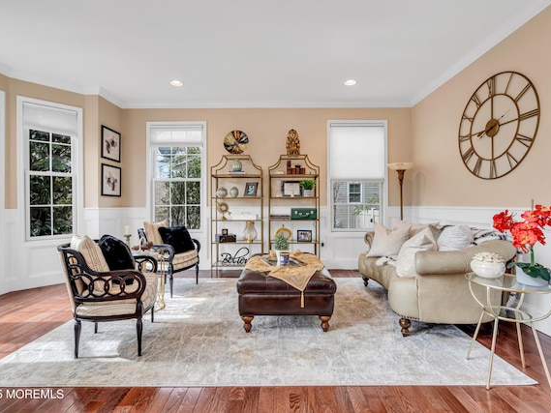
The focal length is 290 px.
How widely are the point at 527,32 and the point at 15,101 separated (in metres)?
5.99

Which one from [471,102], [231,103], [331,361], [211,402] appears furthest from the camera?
[231,103]

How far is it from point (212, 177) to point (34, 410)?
3.68m

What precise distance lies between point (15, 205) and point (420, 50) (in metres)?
5.51

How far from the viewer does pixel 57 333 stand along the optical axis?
2.63 meters

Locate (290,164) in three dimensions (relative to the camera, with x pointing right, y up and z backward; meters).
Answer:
(0.25, 0.70, -4.82)

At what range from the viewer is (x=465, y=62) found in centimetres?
351

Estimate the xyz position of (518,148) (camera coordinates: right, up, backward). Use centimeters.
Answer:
(239, 57, -280)

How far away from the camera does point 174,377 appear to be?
1.95 meters

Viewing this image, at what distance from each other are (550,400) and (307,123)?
434cm

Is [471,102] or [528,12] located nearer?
[528,12]

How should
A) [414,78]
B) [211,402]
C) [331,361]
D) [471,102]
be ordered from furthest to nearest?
[414,78], [471,102], [331,361], [211,402]

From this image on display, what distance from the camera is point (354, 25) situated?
2833mm

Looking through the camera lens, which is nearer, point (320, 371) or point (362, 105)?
point (320, 371)

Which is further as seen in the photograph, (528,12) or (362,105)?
(362,105)

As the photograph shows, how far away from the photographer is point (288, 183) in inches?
193

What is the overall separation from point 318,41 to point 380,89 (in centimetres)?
177

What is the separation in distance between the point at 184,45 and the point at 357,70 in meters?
2.19

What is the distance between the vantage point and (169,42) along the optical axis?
123 inches

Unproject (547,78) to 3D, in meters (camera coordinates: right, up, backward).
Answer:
(2.39, 1.12, -2.50)

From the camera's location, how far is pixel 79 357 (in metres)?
2.20

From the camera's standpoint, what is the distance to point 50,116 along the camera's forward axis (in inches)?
163

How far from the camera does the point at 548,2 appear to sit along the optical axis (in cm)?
245
